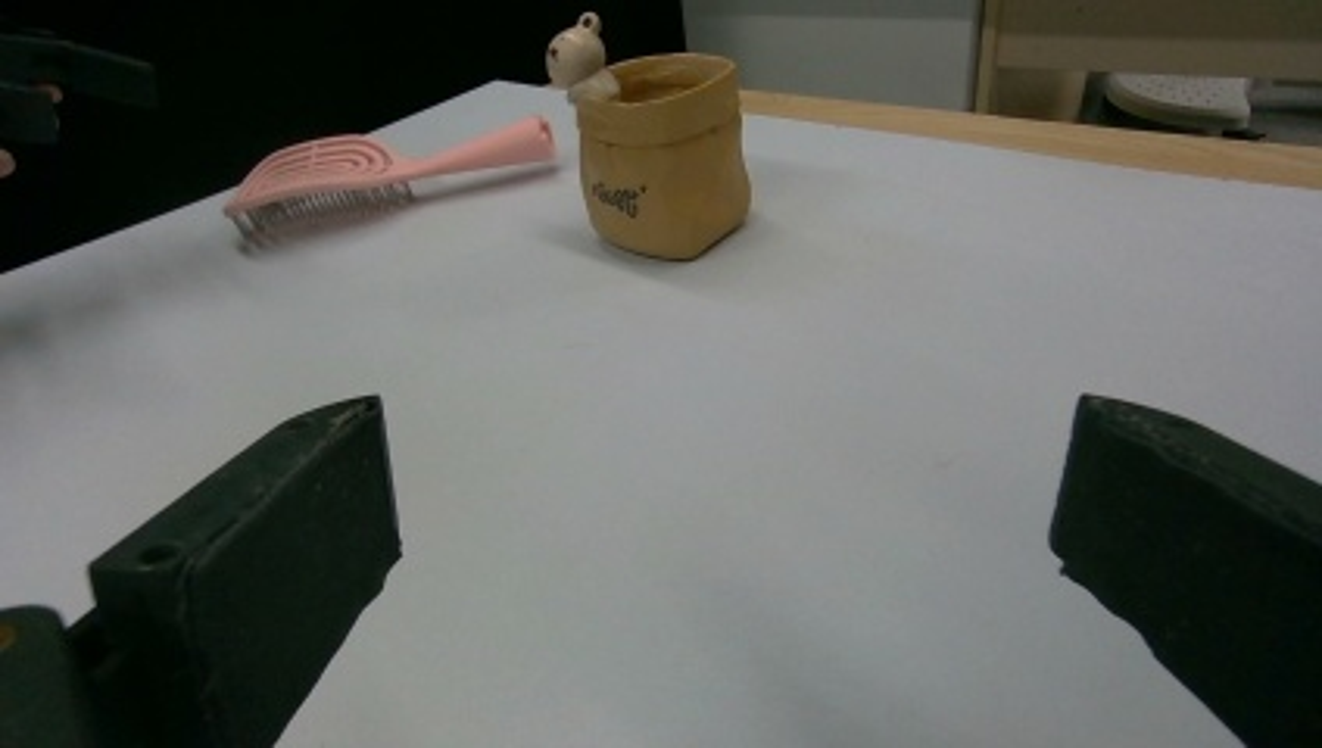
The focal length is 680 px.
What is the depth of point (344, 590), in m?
0.080
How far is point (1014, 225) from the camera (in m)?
0.300
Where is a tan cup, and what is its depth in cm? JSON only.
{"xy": [668, 194], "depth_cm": 30.1}
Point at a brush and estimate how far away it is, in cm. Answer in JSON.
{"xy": [338, 179], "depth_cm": 42.7}
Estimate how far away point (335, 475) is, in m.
0.078
